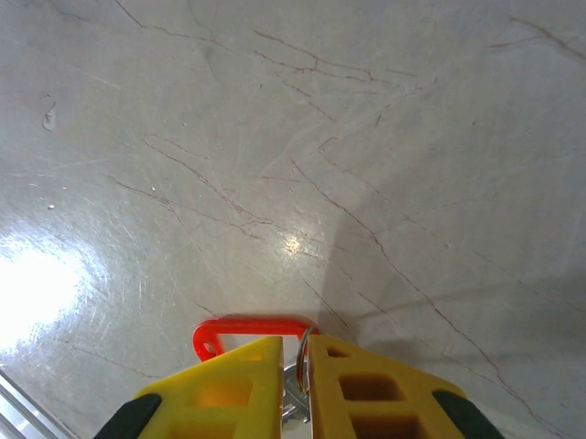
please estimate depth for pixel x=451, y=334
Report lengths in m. Roughly 0.086 metres
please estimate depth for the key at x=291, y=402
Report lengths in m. Roughly 0.113 metres
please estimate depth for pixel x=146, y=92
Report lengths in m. Roughly 0.105 metres
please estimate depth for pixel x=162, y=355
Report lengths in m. Roughly 0.138 metres
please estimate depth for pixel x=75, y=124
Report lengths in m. Roughly 0.121 metres
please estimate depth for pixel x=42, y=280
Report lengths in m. Roughly 0.160 metres
